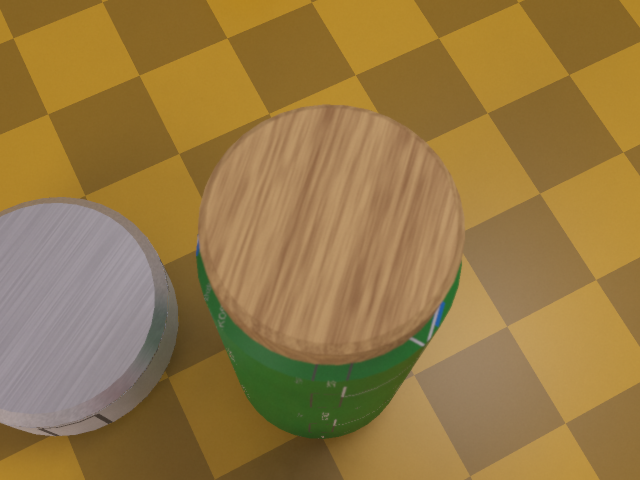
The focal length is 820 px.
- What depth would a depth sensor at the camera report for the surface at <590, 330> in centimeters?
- About 32.8 centimeters from the camera.
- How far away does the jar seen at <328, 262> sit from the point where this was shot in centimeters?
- The depth is 17.9 centimeters.
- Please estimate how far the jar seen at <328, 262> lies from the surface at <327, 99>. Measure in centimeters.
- ~19.3 centimeters
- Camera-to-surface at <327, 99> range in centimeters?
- It's roughly 36.0 centimeters from the lens.
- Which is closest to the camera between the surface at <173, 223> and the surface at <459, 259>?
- Closer: the surface at <459, 259>
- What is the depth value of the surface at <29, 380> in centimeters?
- Roughly 28.2 centimeters.
